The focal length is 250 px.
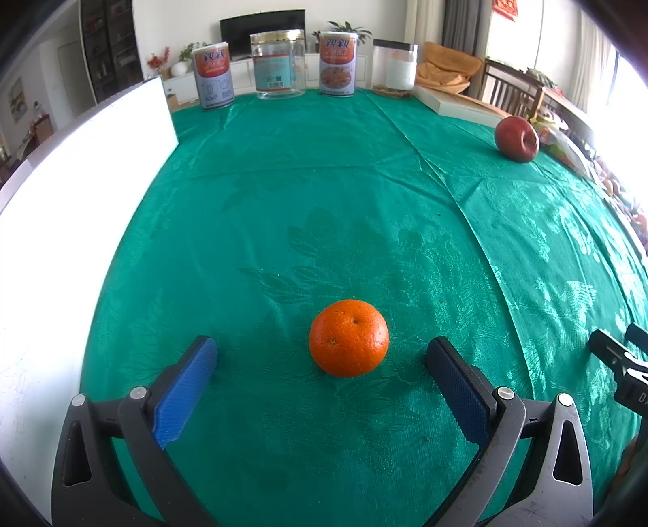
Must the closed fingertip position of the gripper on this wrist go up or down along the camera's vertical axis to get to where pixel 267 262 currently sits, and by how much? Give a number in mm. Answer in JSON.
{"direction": "up", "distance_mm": 39}

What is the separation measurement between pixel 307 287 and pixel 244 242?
5.2cm

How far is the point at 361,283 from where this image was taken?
0.135 metres

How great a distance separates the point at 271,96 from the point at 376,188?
0.304 m

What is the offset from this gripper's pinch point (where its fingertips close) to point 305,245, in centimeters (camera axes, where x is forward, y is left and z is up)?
(2.1, 0.9, 4.9)

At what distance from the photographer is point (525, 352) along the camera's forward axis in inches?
4.12

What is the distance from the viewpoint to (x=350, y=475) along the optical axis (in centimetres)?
7.8

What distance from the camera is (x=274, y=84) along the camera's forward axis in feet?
1.064

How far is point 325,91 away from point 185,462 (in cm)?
48.4

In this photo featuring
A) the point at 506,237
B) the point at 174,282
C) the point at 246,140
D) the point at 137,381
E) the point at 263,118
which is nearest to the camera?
the point at 137,381

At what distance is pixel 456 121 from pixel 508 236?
27.8cm

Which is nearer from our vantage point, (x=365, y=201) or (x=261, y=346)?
(x=261, y=346)

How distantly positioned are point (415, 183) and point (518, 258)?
4.20 inches

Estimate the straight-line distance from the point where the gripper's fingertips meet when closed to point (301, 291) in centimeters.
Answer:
2.5

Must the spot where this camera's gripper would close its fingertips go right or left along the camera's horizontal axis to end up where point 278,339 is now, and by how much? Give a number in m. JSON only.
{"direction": "left", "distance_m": 0.020}

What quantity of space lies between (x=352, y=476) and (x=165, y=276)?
151 millimetres

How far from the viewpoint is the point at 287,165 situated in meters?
0.208

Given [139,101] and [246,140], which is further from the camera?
[246,140]

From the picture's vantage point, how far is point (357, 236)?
15.6 centimetres

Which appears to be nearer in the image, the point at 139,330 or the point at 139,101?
the point at 139,330

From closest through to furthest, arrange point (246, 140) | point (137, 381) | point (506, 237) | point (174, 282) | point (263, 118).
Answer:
point (137, 381) → point (174, 282) → point (506, 237) → point (246, 140) → point (263, 118)

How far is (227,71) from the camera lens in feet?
0.975

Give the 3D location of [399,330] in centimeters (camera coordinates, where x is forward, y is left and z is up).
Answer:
(11.9, -3.9, -3.1)

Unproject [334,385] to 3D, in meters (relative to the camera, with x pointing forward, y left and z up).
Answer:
(0.103, -0.006, -0.052)

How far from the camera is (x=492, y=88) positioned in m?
1.355

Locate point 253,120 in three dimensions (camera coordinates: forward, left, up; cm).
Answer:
(28.4, 9.0, 19.9)

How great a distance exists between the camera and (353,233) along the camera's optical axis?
0.516ft
